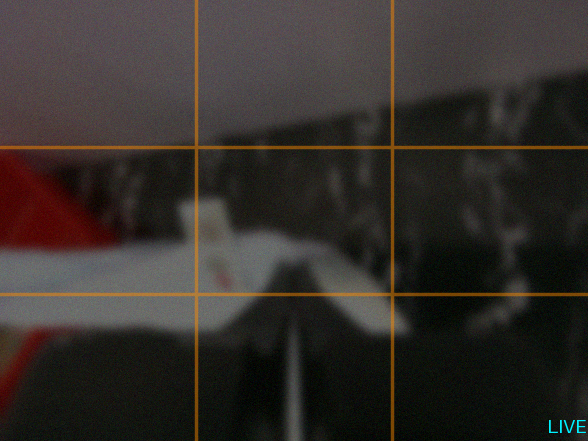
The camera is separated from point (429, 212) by 35.4 centimeters.
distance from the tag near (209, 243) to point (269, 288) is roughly 6.3 centimeters
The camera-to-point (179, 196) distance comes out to 48.7 centimeters.
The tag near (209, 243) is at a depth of 16.7 centimeters.
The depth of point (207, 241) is 16.7 centimeters.
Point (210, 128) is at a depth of 46.8 centimeters.
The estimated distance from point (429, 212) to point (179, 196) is 31.9 centimeters.
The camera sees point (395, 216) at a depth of 36.6 centimeters.
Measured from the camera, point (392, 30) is 29.6 centimeters away.
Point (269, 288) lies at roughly 11.3 centimeters from the camera.
